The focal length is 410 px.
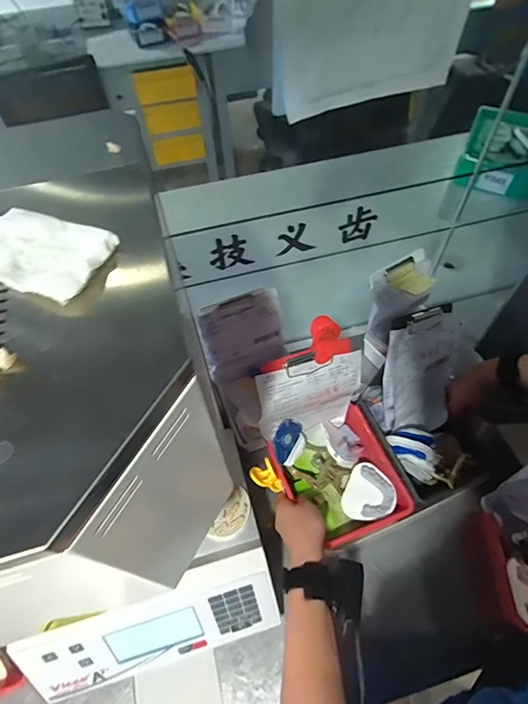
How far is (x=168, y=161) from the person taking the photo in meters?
2.34

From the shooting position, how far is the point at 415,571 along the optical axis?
0.64 meters

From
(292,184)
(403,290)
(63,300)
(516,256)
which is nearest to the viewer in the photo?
(63,300)

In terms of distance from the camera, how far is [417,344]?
1.935 feet

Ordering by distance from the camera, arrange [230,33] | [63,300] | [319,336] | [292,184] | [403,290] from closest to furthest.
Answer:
[63,300] < [319,336] < [403,290] < [292,184] < [230,33]

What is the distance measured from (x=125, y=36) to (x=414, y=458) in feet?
7.66

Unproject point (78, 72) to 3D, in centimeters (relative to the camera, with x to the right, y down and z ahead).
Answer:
(-81.2, -122.8, 181.2)

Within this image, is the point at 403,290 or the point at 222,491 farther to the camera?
the point at 403,290

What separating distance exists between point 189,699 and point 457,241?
1.04 metres

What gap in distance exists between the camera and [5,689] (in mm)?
536

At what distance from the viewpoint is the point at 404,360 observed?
0.58m

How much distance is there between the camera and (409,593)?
630 mm

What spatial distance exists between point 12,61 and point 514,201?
227.2cm

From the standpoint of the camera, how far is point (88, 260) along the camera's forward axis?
23.5 cm

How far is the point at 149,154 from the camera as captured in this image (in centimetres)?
231.1

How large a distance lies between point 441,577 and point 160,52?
236.8 centimetres

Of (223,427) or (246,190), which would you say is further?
(246,190)

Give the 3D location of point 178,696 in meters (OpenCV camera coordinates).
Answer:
(-0.119, 0.480, 0.575)

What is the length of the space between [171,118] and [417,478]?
2.25m

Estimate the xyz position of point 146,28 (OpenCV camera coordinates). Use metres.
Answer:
(-0.542, -1.491, 1.905)

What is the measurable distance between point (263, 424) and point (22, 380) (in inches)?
16.21

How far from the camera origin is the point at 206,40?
2.06 metres

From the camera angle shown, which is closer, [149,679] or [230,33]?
[149,679]
